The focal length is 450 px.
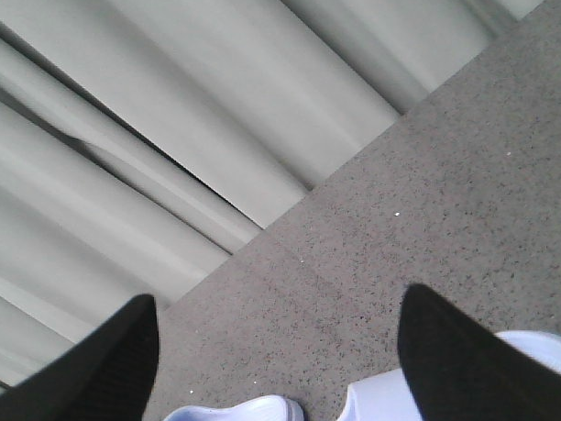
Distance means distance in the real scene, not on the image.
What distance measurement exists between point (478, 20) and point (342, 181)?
0.25 metres

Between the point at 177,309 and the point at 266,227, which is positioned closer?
the point at 266,227

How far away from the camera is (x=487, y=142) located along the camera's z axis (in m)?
0.43

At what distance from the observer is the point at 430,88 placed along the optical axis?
579 millimetres

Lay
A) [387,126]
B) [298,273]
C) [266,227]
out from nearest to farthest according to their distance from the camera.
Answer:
1. [298,273]
2. [387,126]
3. [266,227]

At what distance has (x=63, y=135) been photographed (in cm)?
65.5

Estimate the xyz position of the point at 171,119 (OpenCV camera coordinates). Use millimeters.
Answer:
(-147, -123, 606)

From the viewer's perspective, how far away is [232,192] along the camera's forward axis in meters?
0.67

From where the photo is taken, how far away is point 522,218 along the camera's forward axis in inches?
13.48

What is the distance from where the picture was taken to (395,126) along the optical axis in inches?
23.40

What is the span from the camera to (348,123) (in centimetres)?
60.3

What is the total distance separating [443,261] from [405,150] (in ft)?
0.64

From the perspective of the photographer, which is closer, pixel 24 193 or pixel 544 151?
pixel 544 151

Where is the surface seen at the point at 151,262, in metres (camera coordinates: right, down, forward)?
(-0.221, 0.090, 0.774)

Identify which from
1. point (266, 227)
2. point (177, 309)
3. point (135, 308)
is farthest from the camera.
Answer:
point (177, 309)

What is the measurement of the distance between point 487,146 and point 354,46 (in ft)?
0.75

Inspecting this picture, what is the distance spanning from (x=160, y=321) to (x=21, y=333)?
0.929ft

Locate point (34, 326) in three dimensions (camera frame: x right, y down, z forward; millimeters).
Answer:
(-462, 218, 854)

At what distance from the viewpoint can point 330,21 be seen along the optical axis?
55.5 centimetres

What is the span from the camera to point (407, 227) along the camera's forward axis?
1.445 feet

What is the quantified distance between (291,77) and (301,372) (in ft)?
1.16

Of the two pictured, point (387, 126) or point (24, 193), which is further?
point (24, 193)

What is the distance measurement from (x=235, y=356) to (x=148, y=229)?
0.911ft
